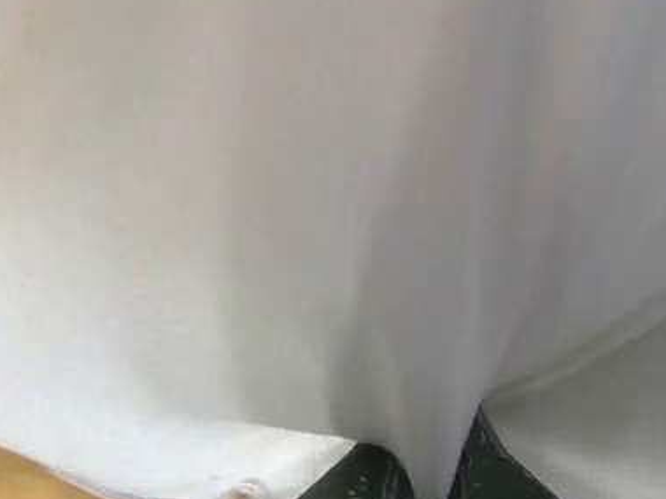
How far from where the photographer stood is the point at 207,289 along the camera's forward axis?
0.593 feet

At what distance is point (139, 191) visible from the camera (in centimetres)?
18.8

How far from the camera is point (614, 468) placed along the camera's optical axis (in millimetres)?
173

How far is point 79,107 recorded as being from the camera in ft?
0.636

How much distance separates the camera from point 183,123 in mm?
182

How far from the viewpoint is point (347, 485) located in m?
0.093

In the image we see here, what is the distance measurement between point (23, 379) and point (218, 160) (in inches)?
3.08

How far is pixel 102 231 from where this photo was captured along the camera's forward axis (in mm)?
192

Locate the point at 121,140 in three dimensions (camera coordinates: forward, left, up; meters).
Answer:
(0.189, 0.049, 0.025)

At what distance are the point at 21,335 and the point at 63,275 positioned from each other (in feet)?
0.065

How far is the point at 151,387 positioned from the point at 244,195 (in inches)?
2.11

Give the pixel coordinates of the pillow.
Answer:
(474,158)

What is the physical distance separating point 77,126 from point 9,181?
0.079 ft

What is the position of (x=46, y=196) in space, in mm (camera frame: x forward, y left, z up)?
(198, 70, 12)

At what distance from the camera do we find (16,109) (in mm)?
201
